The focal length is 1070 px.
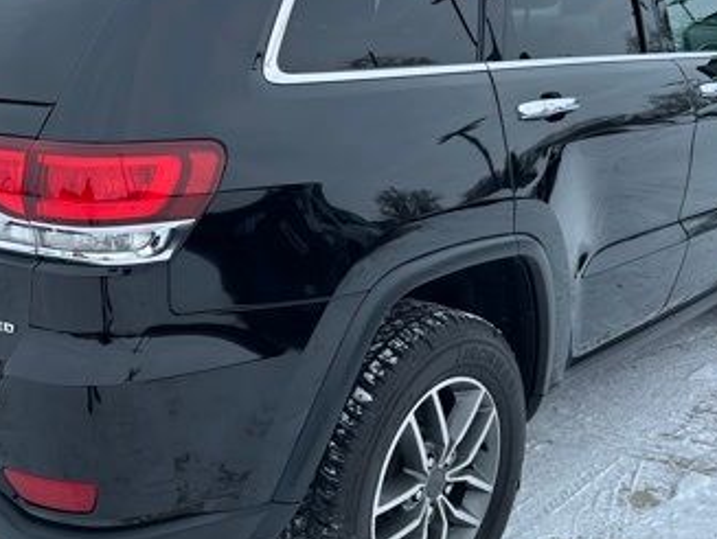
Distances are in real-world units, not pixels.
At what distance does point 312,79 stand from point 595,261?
1298 millimetres

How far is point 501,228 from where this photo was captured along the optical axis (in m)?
2.62

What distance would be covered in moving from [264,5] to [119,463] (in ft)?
3.09

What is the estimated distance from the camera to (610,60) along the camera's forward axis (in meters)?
3.19

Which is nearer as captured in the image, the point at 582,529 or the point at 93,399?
the point at 93,399

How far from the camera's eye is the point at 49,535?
6.50 feet

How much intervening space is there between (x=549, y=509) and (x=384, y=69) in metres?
1.58

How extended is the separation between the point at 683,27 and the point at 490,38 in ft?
4.04

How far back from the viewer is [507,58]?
2.76 metres

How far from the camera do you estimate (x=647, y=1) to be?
3.47 metres

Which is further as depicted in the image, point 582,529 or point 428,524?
point 582,529

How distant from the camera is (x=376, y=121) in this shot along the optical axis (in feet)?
7.52

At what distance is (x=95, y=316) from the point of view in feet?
6.15

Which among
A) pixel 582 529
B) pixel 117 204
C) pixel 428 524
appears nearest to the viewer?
pixel 117 204

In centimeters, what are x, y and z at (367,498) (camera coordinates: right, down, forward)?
(2, 51, 239)

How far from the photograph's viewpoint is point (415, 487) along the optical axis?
2.57 m

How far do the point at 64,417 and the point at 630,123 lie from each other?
1.97m

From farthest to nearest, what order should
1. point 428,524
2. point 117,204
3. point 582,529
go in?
point 582,529 > point 428,524 > point 117,204

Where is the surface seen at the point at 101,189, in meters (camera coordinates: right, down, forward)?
(-0.45, -0.14, 1.85)

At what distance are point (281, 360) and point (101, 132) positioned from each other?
57 centimetres

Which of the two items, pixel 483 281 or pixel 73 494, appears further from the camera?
pixel 483 281

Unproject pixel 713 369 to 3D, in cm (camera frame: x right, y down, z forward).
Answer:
(141, 40, 451)

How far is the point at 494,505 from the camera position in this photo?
2.83 meters
